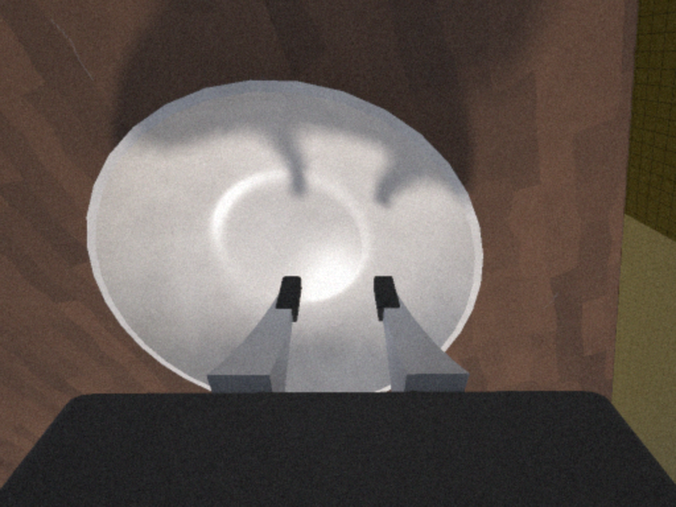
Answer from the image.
distance from camera to the bowl near (271,214)?
(a) 15.3 centimeters (b) 76.7 centimeters (c) 26.2 centimeters (d) 44.8 centimeters
(a) 15.3 centimeters
Guess how far pixel (631,399) is from the lens.
(a) 97.2 centimeters (b) 157.0 centimeters
(b) 157.0 centimeters
Give the depth of pixel (660,317) relative to the camera.
(a) 42.0 centimeters (b) 73.9 centimeters (c) 129.9 centimeters
(c) 129.9 centimeters
Pixel (260,268) is less than 40 centimeters from camera, true?
(a) No (b) Yes
(b) Yes
How far is pixel (31,160) from me, looking through this camera?
(a) 68.6 centimeters (b) 31.5 centimeters (c) 14.5 centimeters (d) 149.4 centimeters
(c) 14.5 centimeters
what is distance of pixel (622,273) to the camera
(a) 170.2 centimeters (b) 119.1 centimeters
(b) 119.1 centimeters
Pixel (622,273) is how far from pixel (260,268)?
(a) 148.8 centimeters (b) 321.3 centimeters
(a) 148.8 centimeters
